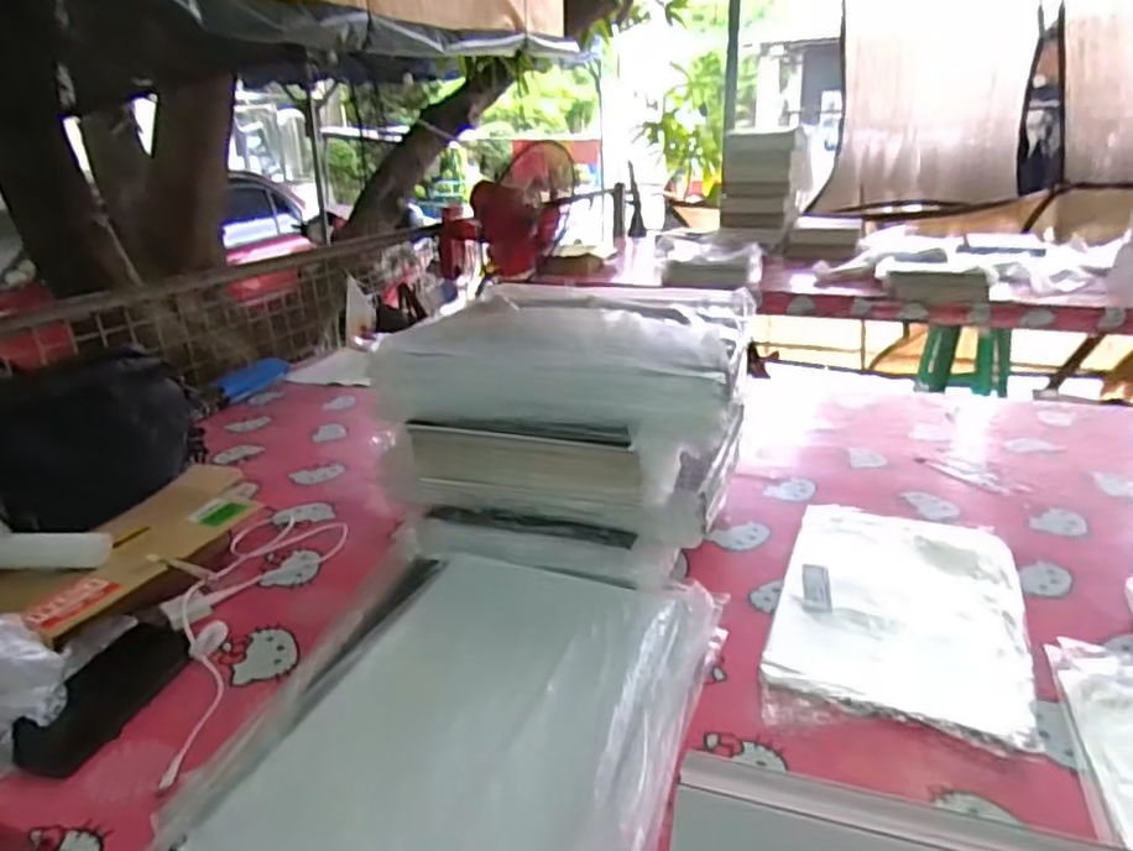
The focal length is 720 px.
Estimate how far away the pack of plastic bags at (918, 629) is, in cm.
73.2
